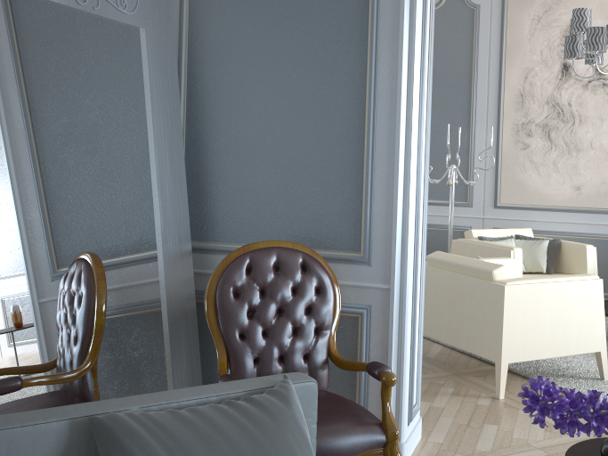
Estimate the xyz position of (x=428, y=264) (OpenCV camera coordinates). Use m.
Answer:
(0.70, 0.20, 4.39)

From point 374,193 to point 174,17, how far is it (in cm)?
108

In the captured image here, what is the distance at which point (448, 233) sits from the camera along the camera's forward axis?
256 inches

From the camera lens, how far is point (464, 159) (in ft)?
21.0

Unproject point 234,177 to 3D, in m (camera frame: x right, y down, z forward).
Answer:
(-0.27, -0.20, 3.12)

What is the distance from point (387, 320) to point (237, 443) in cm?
155

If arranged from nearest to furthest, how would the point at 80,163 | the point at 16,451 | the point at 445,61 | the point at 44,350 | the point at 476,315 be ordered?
1. the point at 16,451
2. the point at 44,350
3. the point at 80,163
4. the point at 476,315
5. the point at 445,61

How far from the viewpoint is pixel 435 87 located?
643cm

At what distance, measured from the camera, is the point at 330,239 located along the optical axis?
3004 mm

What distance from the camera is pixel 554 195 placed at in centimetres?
619

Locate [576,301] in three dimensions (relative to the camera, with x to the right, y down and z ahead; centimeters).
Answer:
(139, 38, 399)

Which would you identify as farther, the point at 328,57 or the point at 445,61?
the point at 445,61

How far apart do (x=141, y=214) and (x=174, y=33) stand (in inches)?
32.0

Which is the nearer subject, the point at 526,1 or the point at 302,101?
the point at 302,101

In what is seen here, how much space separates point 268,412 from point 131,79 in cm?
160

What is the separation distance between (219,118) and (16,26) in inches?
40.0

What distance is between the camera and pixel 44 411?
4.83 ft

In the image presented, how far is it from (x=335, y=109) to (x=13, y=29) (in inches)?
46.8

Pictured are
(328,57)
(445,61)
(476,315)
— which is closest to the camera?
(328,57)

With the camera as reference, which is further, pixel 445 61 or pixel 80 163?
pixel 445 61

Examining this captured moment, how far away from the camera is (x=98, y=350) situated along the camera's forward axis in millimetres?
2525

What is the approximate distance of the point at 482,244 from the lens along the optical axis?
217 inches

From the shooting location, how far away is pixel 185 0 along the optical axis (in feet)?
10.2
